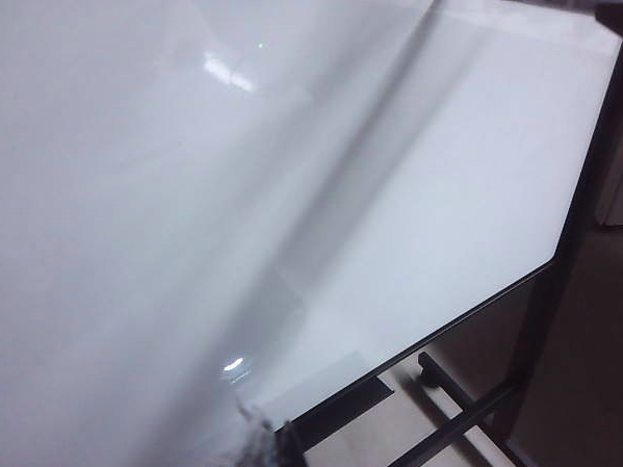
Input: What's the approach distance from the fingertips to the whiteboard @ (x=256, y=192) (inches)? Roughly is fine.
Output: 10 in
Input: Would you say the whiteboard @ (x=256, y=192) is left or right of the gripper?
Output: left
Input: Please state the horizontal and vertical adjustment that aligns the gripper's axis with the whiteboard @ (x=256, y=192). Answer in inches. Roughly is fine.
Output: left by 2 in, down by 2 in
